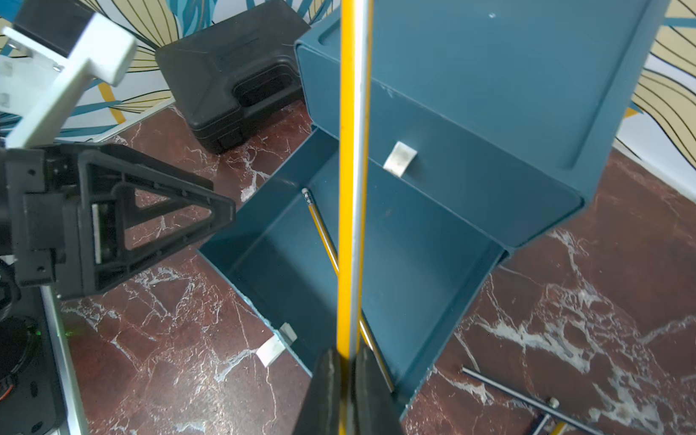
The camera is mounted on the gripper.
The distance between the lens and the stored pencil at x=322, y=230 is 285 millimetres.
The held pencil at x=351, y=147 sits 70 millimetres from the camera.
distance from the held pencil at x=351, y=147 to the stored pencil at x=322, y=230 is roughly 218 millimetres
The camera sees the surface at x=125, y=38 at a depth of 165 millimetres.
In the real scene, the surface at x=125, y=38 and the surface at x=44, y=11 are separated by 35 millimetres, point to point.
